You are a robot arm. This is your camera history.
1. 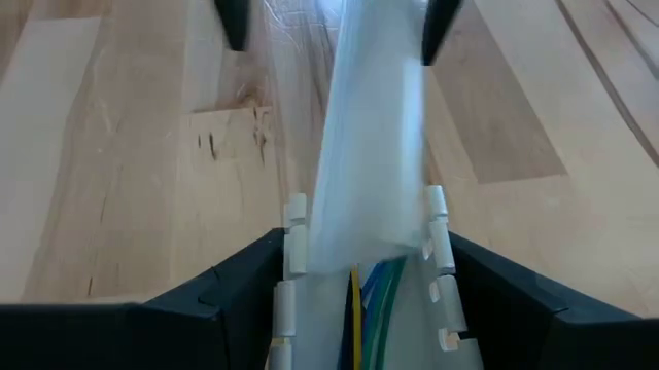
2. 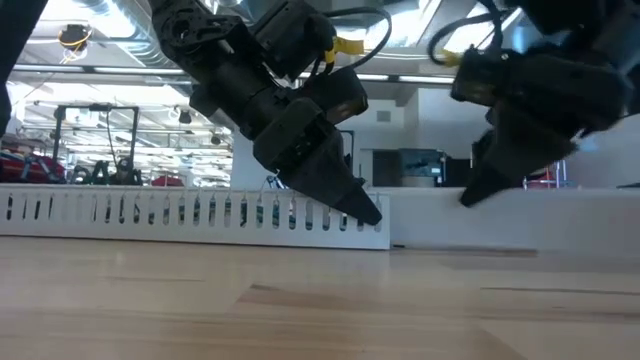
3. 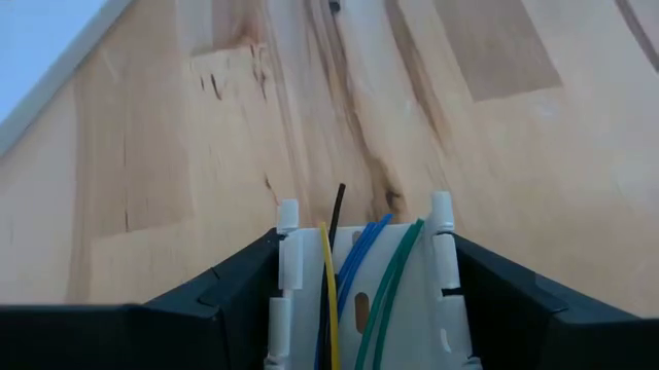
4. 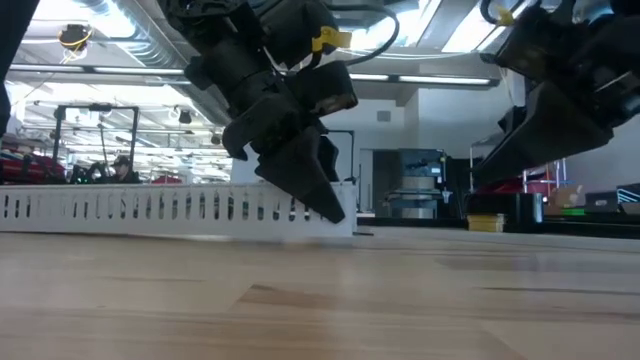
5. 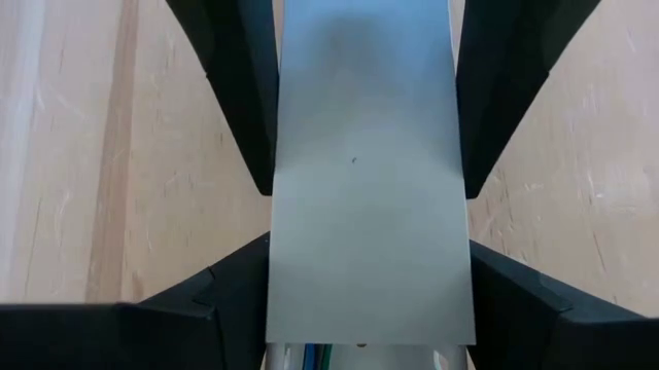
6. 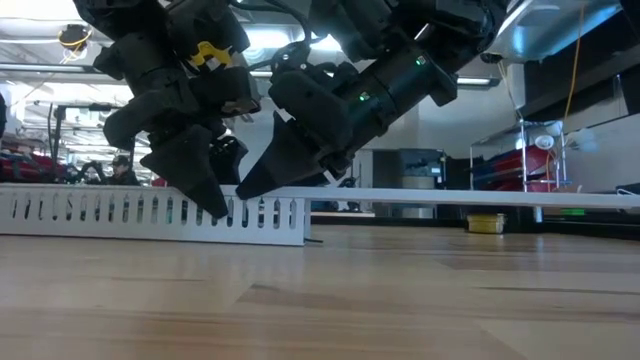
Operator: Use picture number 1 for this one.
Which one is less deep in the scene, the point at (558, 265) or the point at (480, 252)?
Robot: The point at (480, 252)
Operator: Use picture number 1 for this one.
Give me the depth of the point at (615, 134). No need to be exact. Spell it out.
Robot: Sixteen centimetres
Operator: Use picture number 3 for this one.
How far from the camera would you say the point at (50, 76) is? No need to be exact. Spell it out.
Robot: Sixteen centimetres
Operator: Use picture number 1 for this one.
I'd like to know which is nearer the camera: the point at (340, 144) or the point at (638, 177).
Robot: The point at (340, 144)
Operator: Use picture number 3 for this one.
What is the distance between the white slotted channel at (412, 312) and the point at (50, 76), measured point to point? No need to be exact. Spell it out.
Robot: Twenty centimetres
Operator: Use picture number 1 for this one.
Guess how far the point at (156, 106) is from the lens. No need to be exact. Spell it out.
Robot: Sixteen centimetres
